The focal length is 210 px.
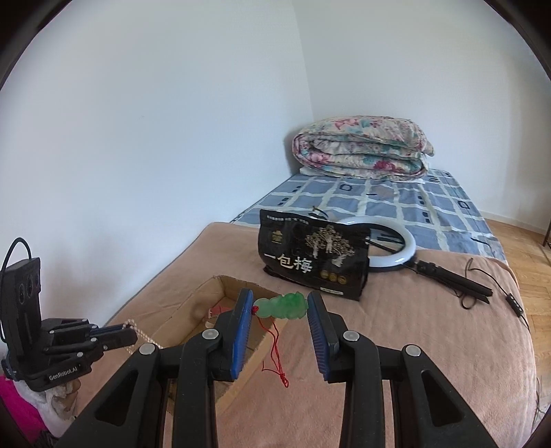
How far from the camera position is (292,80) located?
1.041 metres

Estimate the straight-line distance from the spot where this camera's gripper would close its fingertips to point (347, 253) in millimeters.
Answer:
269

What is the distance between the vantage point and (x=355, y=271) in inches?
14.16

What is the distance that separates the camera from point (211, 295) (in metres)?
0.414

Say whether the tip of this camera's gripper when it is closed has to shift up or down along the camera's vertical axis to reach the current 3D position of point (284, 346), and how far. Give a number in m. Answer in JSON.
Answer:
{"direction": "down", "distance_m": 0.145}

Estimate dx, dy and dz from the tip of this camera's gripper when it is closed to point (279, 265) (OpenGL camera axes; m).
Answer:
(0.004, -0.021, -0.326)

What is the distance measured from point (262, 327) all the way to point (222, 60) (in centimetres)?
88.4

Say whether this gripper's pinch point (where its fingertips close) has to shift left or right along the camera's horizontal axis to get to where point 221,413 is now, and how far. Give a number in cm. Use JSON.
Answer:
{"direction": "left", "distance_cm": 8.3}

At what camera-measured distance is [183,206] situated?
0.608m

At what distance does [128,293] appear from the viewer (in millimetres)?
471

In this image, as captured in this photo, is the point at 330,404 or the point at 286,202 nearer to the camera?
the point at 330,404

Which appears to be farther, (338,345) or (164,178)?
(164,178)

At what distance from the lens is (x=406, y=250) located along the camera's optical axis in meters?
0.442

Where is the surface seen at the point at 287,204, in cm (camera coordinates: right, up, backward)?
(4.4, 14.0, -85.5)

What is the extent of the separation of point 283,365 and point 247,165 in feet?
2.504

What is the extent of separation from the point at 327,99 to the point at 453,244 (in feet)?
4.238

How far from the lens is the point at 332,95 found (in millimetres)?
1220

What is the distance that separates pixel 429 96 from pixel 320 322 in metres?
1.620

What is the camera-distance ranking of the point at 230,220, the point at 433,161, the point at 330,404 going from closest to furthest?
the point at 330,404
the point at 230,220
the point at 433,161

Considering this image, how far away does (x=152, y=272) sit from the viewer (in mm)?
538

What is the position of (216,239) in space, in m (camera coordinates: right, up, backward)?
(-0.188, 0.000, -0.647)

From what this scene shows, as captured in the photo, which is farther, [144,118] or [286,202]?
[286,202]

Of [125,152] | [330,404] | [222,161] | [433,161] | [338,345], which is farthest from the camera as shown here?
[433,161]

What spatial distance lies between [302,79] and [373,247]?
1.301 m

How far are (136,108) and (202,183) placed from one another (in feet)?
1.117

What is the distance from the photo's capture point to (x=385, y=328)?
12.51 inches

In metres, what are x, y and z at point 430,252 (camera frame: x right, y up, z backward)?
(0.401, -0.034, -0.447)
